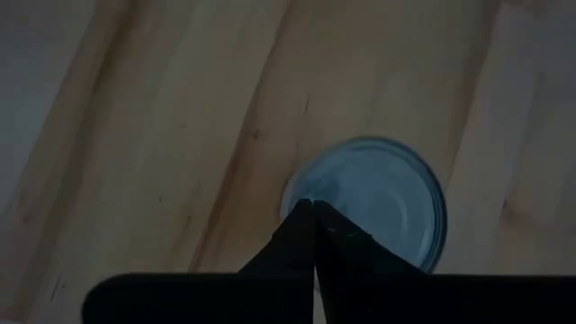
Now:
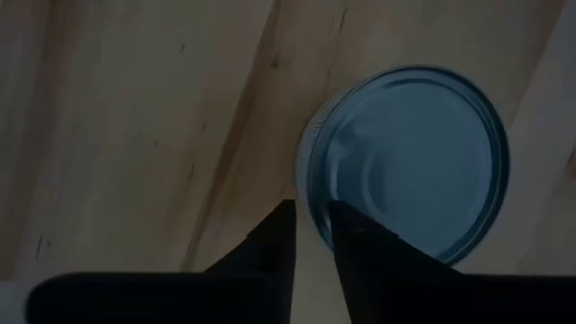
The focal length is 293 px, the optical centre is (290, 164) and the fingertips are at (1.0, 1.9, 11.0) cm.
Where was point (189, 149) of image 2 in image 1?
[187, 203]
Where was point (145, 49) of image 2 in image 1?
[155, 126]
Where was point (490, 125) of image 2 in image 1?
[430, 183]
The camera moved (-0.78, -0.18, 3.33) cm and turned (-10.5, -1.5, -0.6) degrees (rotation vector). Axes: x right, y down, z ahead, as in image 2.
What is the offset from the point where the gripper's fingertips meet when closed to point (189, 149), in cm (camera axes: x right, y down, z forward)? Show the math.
In image 1: (187, 203)
Lens distortion: small
With the camera's turn undone = (187, 203) rotated by (10.5, 1.5, 0.6) degrees = (196, 148)
Shift in x = 196 - 189 = 7 px, too small to triangulate
Depth ≈ 12.4 cm
Right of the camera = (x - centre x) * depth / focal length = (189 - 290) * 12.4 / 293 = -4.3 cm
Down from the camera = (y - centre y) * depth / focal length = (149 - 164) * 12.4 / 293 = -0.6 cm
From the fingertips = (right, down, depth) - fingertips = (-4.3, -0.6, 12.4) - (1.0, 1.9, 11.0) = (-5.3, -2.5, 1.4) cm
Between the fingers? no
